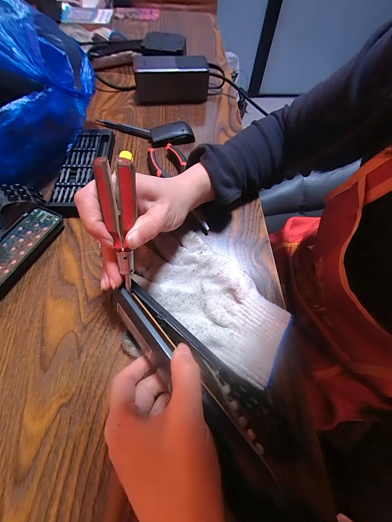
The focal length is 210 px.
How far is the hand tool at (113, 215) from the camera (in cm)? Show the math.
Edge pixels: (120, 157), (128, 291)
Real span parallel to the image plane ≈ 10.0 cm
Apparent span = √((128 - 120)² + (291 - 157)²) = 134 px
Distance from the camera = focal length · real span / apparent span = 210 · 10.0 / 134 = 15.7 cm
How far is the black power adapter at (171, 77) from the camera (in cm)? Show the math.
Edge pixels: (134, 79), (209, 79)
Real span parallel to the image plane ≈ 13.7 cm
Apparent span = 209 - 134 = 75 px
Distance from the camera = focal length · real span / apparent span = 210 · 13.7 / 75 = 38.4 cm
